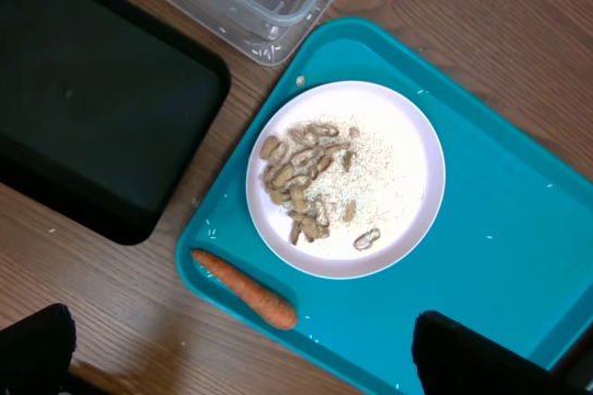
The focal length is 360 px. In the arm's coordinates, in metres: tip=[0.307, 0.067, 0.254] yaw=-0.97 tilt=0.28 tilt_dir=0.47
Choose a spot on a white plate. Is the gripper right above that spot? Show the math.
White plate: pixel (377, 104)
Where the gripper would land: (234, 186)
Offset right in the image ≈ 0.133 m
Offset up in the image ≈ 0.079 m
Image right, in the arm's axes = (cos(yaw), sin(yaw)) = (cos(-0.97), sin(-0.97)) = (0.565, -0.825)
Image up, in the arm's axes = (-sin(yaw), cos(yaw)) = (0.825, 0.565)
Move = offset right × image right + offset up × image up = 0.133 × (0.565, -0.825) + 0.079 × (0.825, 0.565) = (0.140, -0.065) m
New position = tip + move = (0.307, 0.067) + (0.140, -0.065) = (0.447, 0.002) m
Length of the move = √(0.140² + (-0.065)²) = 0.154 m
Lined up (within 0.02 m)? 0.154 ≥ 0.02, so no
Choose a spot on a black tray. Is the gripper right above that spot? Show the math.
Black tray: pixel (71, 93)
Where the gripper would land: (234, 186)
Offset right in the image ≈ -0.151 m
Offset up in the image ≈ 0.087 m
Image right, in the arm's axes = (cos(yaw), sin(yaw)) = (cos(-0.97), sin(-0.97)) = (0.565, -0.825)
Image up, in the arm's axes = (-sin(yaw), cos(yaw)) = (0.825, 0.565)
Move = offset right × image right + offset up × image up = -0.151 × (0.565, -0.825) + 0.087 × (0.825, 0.565) = (-0.014, 0.174) m
New position = tip + move = (0.307, 0.067) + (-0.014, 0.174) = (0.293, 0.241) m
Length of the move = √((-0.014)² + 0.174²) = 0.175 m
Lined up (within 0.02 m)? 0.175 ≥ 0.02, so no
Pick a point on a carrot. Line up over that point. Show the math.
Carrot: pixel (267, 303)
Where the gripper would land: (234, 186)
Offset right in the image ≈ 0.033 m
Offset up in the image ≈ -0.113 m
Image right, in the arm's axes = (cos(yaw), sin(yaw)) = (cos(-0.97), sin(-0.97)) = (0.565, -0.825)
Image up, in the arm's axes = (-sin(yaw), cos(yaw)) = (0.825, 0.565)
Move = offset right × image right + offset up × image up = 0.033 × (0.565, -0.825) + (-0.113) × (0.825, 0.565) = (-0.075, -0.091) m
New position = tip + move = (0.307, 0.067) + (-0.075, -0.091) = (0.232, -0.024) m
Length of the move = √((-0.075)² + (-0.091)²) = 0.118 m
Already lined up (within 0.02 m)? 0.118 ≥ 0.02, so no
